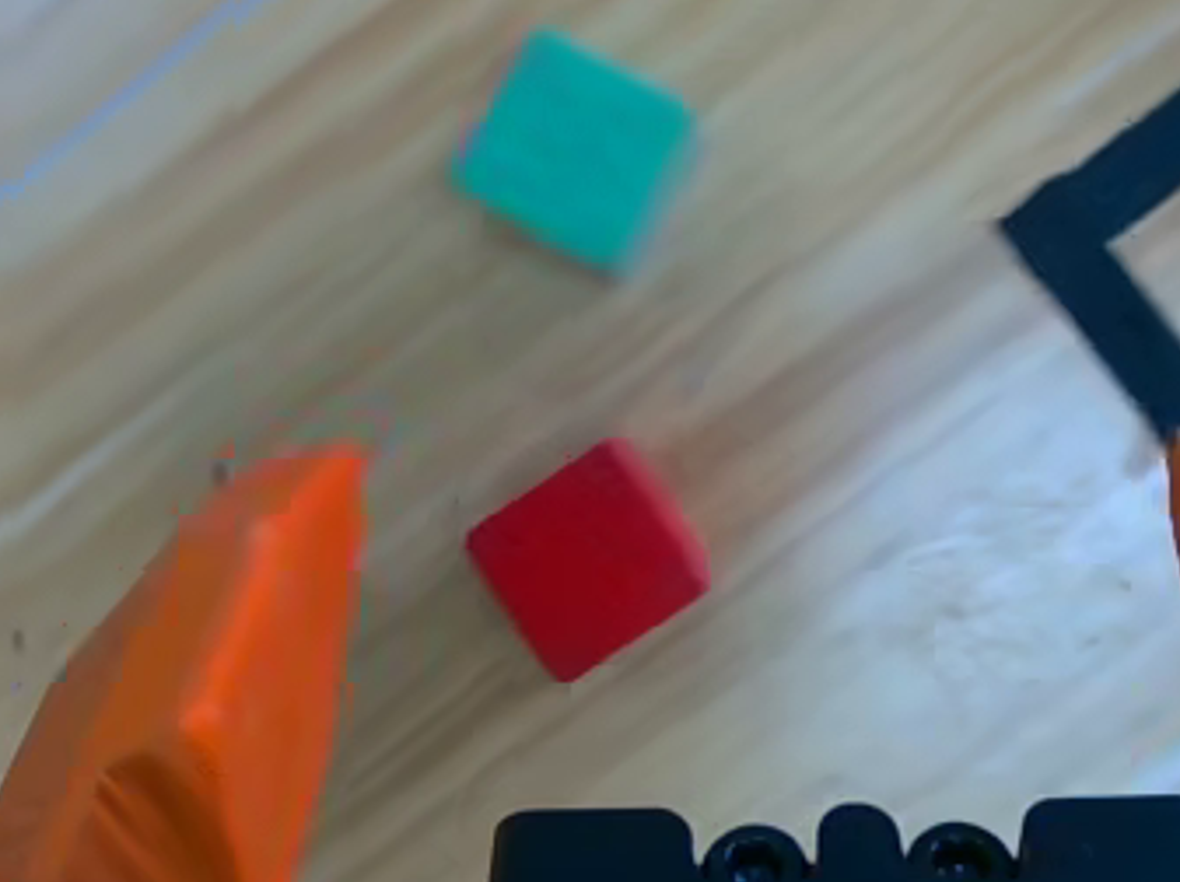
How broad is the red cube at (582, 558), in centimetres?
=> 4.3
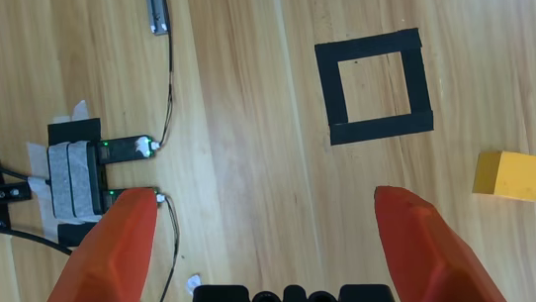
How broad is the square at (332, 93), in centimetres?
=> 10.1
